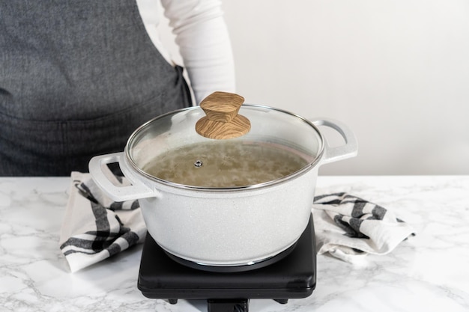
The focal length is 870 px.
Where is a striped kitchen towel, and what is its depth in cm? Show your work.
Pixel: (355, 227)
Endpoints: (314, 219), (413, 234)
Apparent size = √((413 − 314)² + (234 − 219)²) = 100 px
Real size ≈ 14.1 cm
Distance = focal length × real size ÷ apparent size = 870 × 14.1 ÷ 100 = 122.7 cm
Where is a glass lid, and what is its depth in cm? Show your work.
Pixel: (225, 157)
Endpoints: (126, 153), (323, 147)
Apparent size = √((323 − 126)² + (153 − 147)²) = 197 px
Real size ≈ 24.9 cm
Distance = focal length × real size ÷ apparent size = 870 × 24.9 ÷ 197 = 110.0 cm
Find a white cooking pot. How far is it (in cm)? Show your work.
Pixel: (224, 208)
Endpoints: (112, 197), (354, 154)
Apparent size = √((354 − 112)² + (197 − 154)²) = 246 px
Real size ≈ 29.8 cm
Distance = focal length × real size ÷ apparent size = 870 × 29.8 ÷ 246 = 105.4 cm
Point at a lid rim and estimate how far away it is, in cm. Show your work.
Pixel: (232, 188)
Endpoints: (126, 159), (322, 155)
Apparent size = √((322 − 126)² + (159 − 155)²) = 196 px
Real size ≈ 23.6 cm
Distance = focal length × real size ÷ apparent size = 870 × 23.6 ÷ 196 = 104.8 cm
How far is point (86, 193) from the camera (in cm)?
132.4
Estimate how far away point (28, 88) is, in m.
1.575
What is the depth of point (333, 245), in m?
1.198
